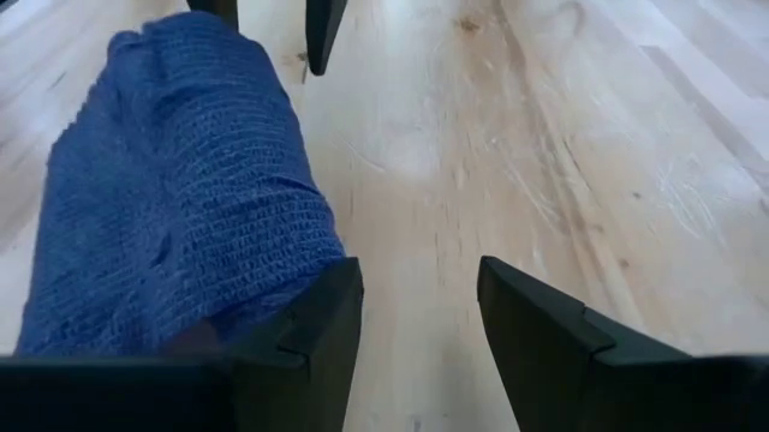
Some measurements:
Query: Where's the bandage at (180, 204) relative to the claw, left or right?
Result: left
